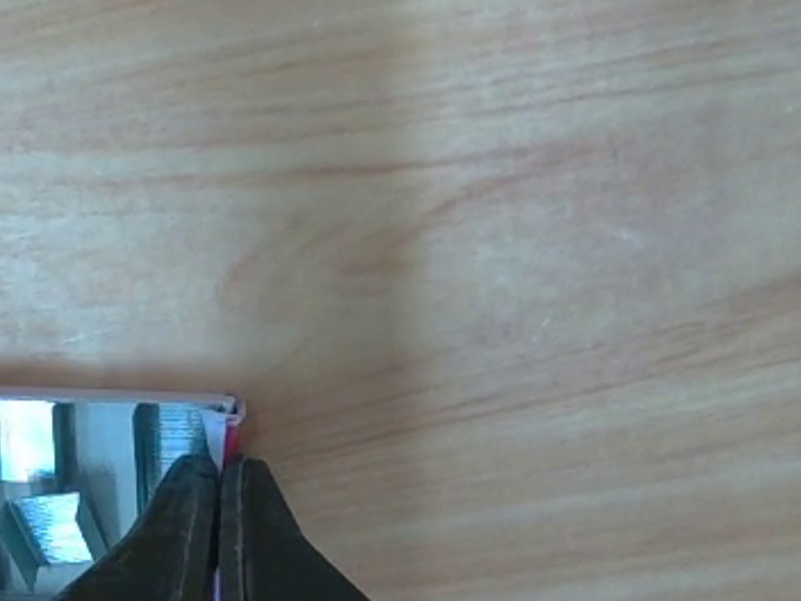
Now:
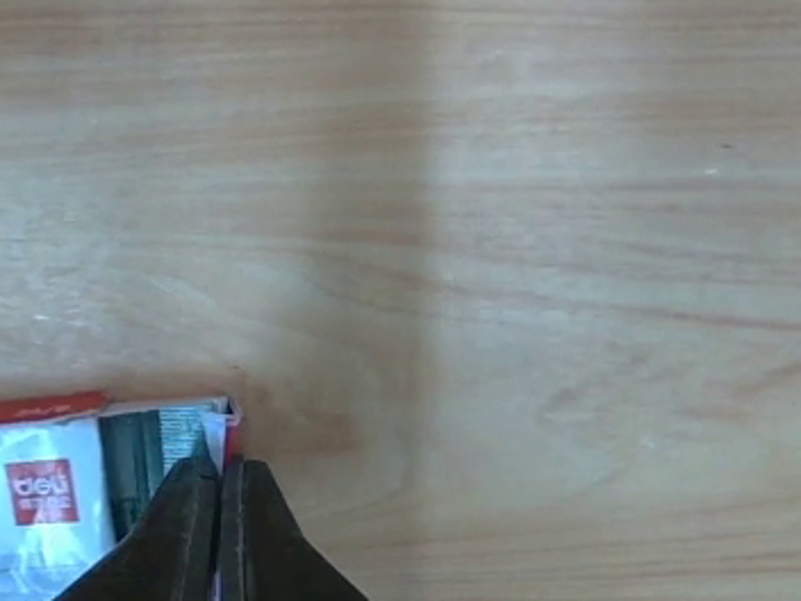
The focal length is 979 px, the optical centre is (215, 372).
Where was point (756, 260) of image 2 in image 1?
[382, 102]
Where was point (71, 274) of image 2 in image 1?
out of view
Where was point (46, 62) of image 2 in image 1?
out of view
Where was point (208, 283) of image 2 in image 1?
out of view
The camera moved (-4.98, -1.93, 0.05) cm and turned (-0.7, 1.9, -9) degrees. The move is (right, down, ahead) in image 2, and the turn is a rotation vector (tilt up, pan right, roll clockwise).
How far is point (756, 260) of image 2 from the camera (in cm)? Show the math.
Same point in image 1: (382, 102)
Lens distortion: small
With the camera's turn undone = (382, 102) rotated by (0.7, -1.9, 9) degrees = (390, 118)
Parallax in x = 390 - 756 = -366 px
Pixels from centre = 390 - 215 = 175 px
Depth = (focal length * move right - pixels from centre * move ahead) / parallax = (979 * (-4.98) - 175 * 0.05) / (-366) = (-4875.42 - 8.75) / (-366) = -4884.17 / (-366) = 13.3 cm
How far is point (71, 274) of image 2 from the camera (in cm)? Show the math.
Same point in image 1: out of view, so can't triangulate
Depth by eye ~ 14.6 cm
